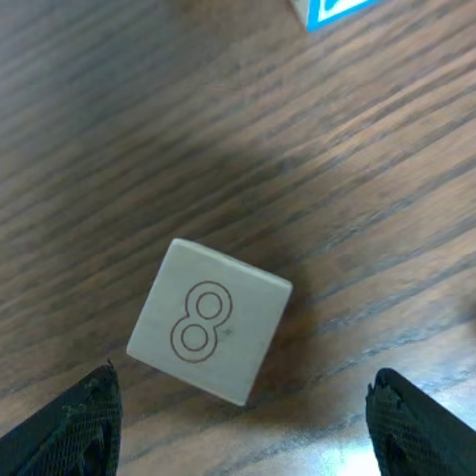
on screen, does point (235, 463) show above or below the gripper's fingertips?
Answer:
In the photo, point (235, 463) is below the gripper's fingertips.
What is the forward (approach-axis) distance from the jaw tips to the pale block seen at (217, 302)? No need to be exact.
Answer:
Something like 1 centimetre.
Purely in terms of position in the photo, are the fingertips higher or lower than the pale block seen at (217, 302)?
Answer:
The fingertips are lower in the photo.
